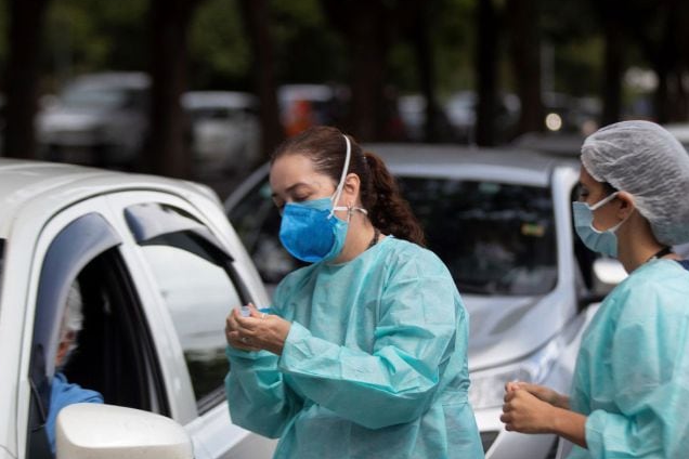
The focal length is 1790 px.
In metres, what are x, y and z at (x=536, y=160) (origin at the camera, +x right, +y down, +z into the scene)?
(0.95, -0.34, 8.84)

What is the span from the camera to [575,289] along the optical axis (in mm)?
7581

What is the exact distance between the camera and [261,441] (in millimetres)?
4358

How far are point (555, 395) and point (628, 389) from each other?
30cm

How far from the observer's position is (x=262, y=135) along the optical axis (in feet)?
82.8

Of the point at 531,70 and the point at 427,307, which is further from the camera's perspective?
the point at 531,70

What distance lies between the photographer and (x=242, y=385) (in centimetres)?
365

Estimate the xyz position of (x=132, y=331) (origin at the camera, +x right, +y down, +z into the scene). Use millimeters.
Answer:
(-472, 228, 4015)

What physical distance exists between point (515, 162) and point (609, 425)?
219 inches

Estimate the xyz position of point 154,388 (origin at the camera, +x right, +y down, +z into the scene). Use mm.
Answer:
(-420, 351, 3975)

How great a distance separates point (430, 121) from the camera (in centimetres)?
4125

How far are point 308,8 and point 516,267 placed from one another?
5315 centimetres

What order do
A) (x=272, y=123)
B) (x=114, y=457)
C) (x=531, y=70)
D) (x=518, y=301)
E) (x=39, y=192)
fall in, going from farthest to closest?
(x=531, y=70)
(x=272, y=123)
(x=518, y=301)
(x=39, y=192)
(x=114, y=457)

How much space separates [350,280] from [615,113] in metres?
32.3

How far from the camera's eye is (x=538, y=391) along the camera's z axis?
11.2ft

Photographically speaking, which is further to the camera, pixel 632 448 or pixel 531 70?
pixel 531 70

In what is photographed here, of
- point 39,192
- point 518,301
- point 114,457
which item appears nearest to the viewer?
point 114,457

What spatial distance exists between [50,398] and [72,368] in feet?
1.51

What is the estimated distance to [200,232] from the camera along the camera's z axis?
4.59 metres

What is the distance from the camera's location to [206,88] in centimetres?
6711

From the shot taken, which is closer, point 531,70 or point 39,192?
point 39,192

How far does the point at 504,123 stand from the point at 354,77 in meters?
25.6

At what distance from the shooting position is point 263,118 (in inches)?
963
